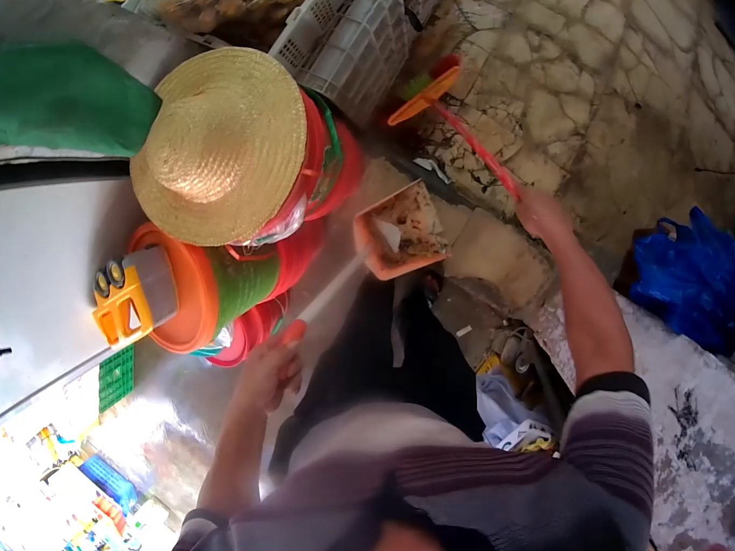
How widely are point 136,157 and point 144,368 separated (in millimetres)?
1809

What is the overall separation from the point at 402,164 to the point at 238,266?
657 mm

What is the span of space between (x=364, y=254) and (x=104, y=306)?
66.9 centimetres

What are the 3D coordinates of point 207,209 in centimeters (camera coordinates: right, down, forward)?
(-27.4, -11.2, 51.0)

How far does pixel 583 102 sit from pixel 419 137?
2.435 feet

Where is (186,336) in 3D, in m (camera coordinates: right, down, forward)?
(-0.412, 0.144, 0.663)

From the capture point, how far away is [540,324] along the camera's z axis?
3.340 ft

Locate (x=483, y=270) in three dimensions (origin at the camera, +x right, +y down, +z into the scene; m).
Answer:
(0.410, -0.017, 1.111)

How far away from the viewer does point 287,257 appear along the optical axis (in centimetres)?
91.8

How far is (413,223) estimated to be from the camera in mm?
1044

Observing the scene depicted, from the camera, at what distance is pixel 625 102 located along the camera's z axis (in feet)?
3.110

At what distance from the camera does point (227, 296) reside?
652 millimetres

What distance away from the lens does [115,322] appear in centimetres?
55.7

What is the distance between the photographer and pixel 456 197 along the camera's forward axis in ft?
3.457

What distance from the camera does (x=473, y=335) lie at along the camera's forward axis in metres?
1.348

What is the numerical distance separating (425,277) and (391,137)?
1.785ft

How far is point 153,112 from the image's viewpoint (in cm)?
39.3
